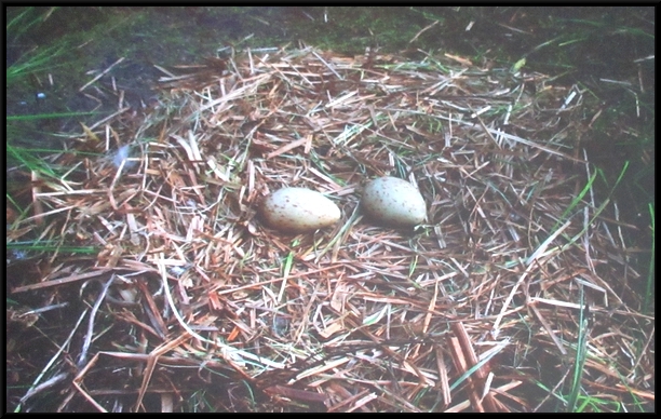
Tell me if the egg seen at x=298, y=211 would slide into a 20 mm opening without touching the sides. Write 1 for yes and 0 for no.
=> 0
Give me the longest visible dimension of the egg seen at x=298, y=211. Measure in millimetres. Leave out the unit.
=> 82
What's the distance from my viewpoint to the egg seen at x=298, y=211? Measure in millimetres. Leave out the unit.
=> 980
